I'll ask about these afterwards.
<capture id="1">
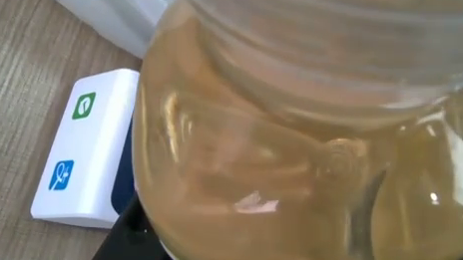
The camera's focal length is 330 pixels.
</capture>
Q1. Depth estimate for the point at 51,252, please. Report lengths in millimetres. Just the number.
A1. 199

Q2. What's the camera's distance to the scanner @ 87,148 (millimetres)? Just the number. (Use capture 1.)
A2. 184

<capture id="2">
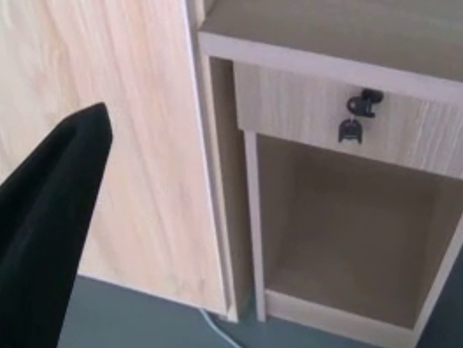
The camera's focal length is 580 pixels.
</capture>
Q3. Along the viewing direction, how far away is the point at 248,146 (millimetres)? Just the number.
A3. 687

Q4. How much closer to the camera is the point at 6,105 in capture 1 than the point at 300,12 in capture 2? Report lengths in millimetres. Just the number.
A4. 359

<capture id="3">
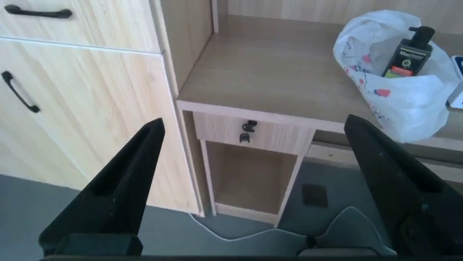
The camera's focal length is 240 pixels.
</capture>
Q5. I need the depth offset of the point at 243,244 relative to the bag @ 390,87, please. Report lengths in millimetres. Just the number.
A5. 561

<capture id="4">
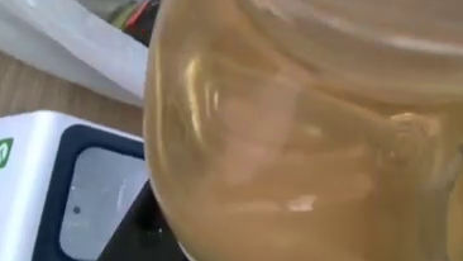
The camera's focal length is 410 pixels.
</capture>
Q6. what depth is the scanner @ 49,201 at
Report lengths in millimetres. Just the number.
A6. 231

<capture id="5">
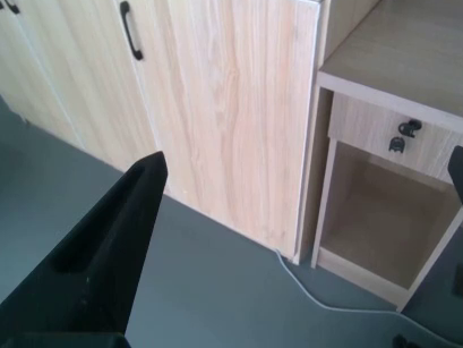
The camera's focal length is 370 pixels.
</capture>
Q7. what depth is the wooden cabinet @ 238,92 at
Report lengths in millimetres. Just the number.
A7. 720

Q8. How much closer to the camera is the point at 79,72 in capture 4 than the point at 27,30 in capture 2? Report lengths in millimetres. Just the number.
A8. 326

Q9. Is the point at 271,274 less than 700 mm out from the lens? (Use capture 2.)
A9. Nope.

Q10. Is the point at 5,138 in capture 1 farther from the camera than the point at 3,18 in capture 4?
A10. Nope.

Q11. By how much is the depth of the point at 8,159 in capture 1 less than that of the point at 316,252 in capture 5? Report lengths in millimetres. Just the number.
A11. 831

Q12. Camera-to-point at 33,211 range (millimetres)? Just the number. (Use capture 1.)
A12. 188

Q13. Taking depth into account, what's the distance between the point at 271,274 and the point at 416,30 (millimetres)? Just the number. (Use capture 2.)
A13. 568

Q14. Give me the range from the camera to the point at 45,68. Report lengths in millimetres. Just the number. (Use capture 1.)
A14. 213

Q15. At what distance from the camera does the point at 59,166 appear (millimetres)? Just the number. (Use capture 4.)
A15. 237

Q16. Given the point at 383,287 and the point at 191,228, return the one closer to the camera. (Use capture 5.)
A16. point at 383,287

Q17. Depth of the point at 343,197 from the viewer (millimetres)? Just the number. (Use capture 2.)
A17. 1083

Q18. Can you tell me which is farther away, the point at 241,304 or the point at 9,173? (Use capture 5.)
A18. point at 9,173

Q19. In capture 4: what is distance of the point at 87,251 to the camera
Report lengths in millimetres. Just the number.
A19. 236

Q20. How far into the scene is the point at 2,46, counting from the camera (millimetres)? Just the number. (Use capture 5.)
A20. 1160

